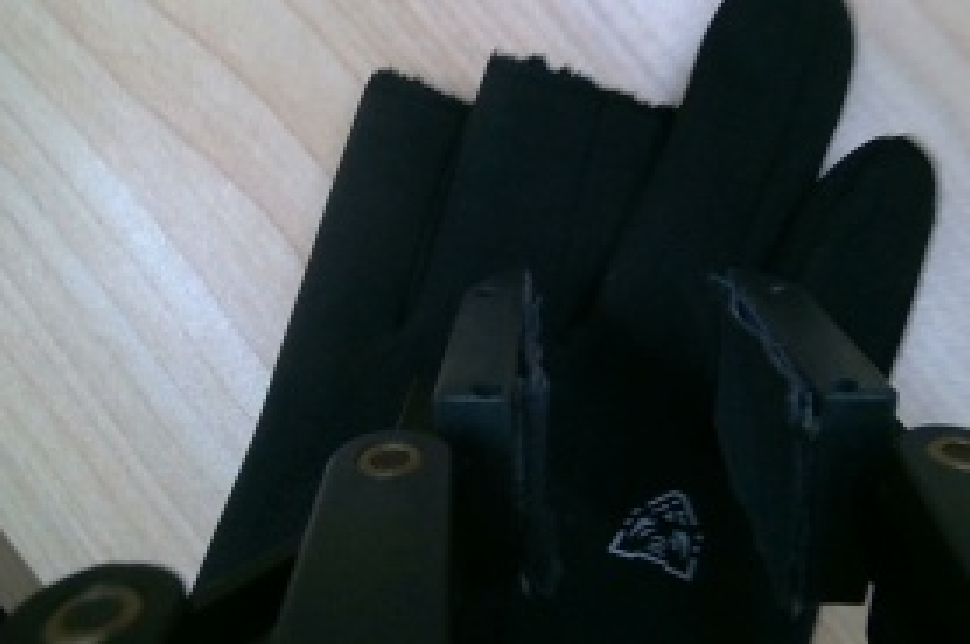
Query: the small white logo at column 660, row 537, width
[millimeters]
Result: That'd be about 12 millimeters.
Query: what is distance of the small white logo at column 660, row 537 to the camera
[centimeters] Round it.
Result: I'd say 12 centimeters.
